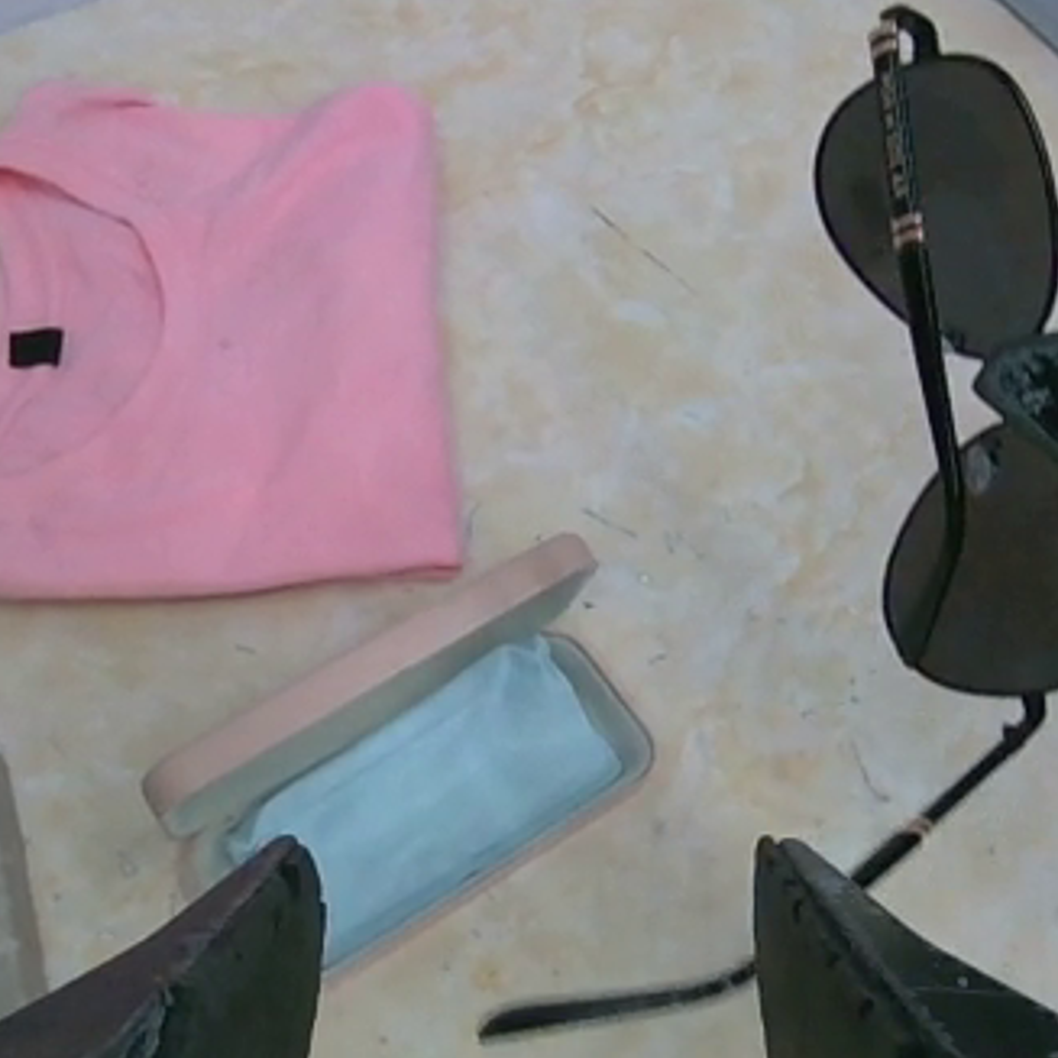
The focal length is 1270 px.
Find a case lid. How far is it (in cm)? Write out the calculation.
Position in the image: (215, 774)
Edge pixels: (155, 813), (594, 558)
Size in pixels = sqrt((594 - 155)^2 + (813 - 558)^2) = 508 px
True size: about 15.9 cm
Distance = focal length * true size / size in pixels = 1270 * 15.9 / 508 = 39.8 cm
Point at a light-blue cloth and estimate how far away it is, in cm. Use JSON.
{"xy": [496, 755], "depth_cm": 45.7}
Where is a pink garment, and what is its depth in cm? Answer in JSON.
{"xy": [237, 425], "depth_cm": 48.8}
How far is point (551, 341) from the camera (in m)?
0.55
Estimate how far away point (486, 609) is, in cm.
39.8
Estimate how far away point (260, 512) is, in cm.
47.8
